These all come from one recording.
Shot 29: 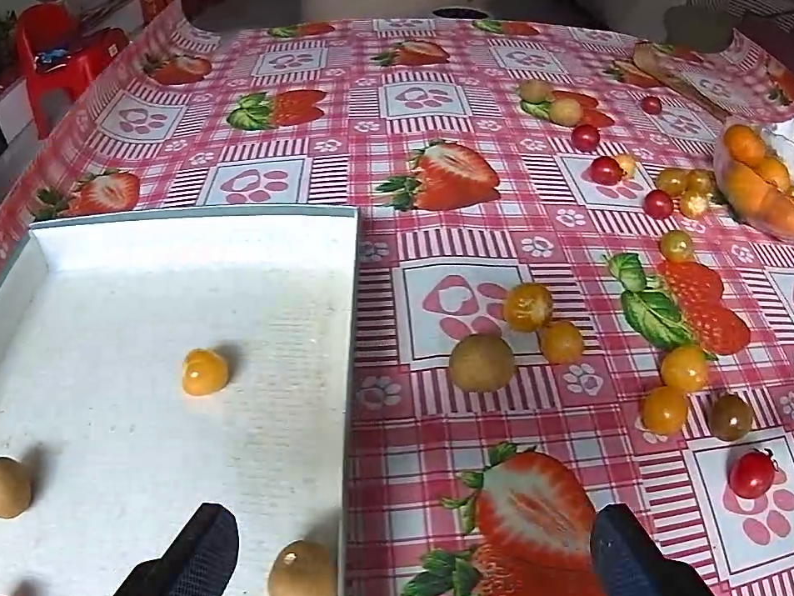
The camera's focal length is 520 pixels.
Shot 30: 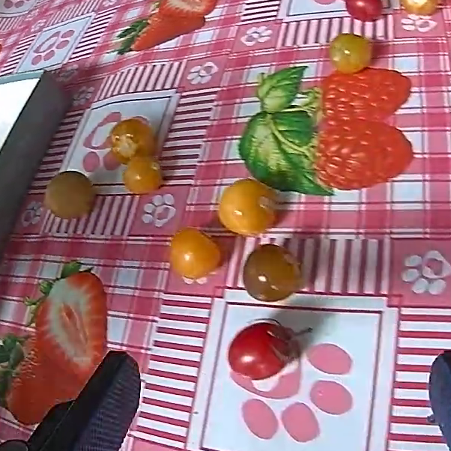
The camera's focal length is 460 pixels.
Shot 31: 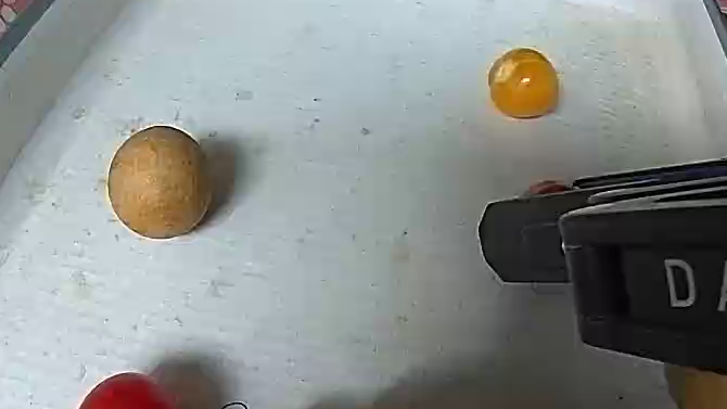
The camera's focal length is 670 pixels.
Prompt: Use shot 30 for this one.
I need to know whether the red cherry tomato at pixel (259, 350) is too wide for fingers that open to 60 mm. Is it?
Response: No

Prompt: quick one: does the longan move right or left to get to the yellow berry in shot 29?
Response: left

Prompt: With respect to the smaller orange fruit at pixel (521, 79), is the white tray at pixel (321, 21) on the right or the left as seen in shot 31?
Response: left

